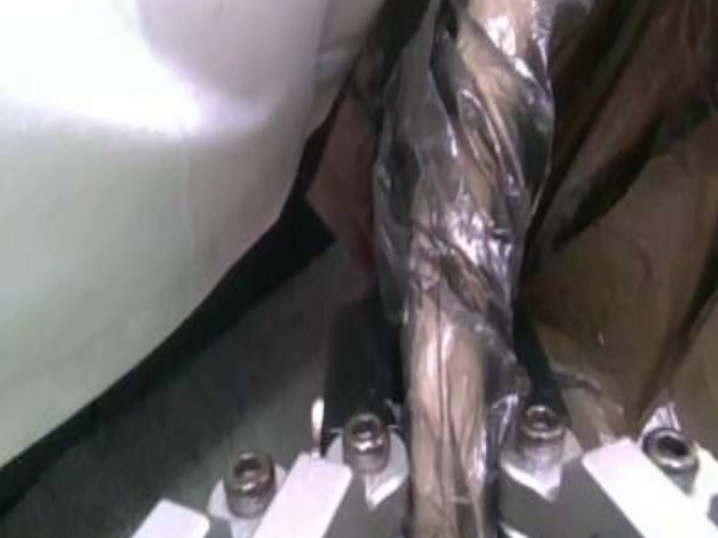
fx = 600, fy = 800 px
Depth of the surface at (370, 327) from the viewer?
5.0 inches

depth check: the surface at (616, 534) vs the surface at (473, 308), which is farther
the surface at (473, 308)

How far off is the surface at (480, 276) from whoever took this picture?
4.3 inches

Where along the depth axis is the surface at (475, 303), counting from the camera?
4.3 inches

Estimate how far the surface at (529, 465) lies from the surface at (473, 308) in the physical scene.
0.9 inches

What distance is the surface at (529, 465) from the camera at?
3.8 inches

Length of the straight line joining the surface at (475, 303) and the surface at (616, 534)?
1.5 inches

